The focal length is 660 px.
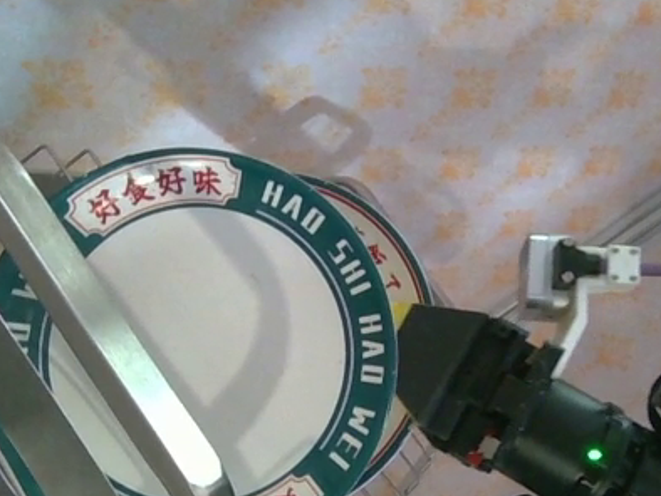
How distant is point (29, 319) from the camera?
287 millimetres

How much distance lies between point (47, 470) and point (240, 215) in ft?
0.419

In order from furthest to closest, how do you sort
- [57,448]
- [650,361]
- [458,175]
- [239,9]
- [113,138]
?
[650,361], [458,175], [113,138], [239,9], [57,448]

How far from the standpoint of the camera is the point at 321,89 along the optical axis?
2.029ft

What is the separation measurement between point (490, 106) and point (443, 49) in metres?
0.093

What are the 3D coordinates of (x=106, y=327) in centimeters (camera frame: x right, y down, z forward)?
(-7.1, 2.6, 21.5)

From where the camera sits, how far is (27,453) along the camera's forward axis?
0.248 metres

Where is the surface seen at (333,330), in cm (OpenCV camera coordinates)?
(0.1, 3.7, 28.9)

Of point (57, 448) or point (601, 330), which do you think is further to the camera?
point (601, 330)

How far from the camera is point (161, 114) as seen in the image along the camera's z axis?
0.596 metres

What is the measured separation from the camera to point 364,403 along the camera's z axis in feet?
0.912

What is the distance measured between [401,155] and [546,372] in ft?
1.433

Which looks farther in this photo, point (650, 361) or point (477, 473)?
point (477, 473)

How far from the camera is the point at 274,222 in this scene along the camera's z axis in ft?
0.971

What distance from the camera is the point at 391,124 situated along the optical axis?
26.17 inches

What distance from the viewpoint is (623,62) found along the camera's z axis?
0.681 meters

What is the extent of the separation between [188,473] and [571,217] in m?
0.734

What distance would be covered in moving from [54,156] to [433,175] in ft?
1.234

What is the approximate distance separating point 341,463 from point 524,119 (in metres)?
0.526

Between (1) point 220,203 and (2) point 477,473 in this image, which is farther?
(2) point 477,473

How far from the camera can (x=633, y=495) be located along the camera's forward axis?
28.5 cm

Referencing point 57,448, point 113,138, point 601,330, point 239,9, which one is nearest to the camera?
point 57,448

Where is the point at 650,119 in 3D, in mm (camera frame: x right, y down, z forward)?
(369, -148, 748)
